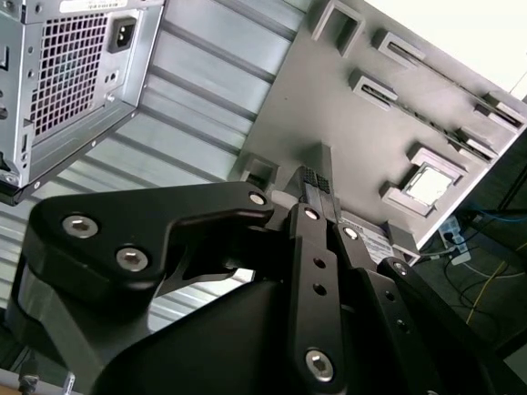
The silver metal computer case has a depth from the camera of 23 centimetres.
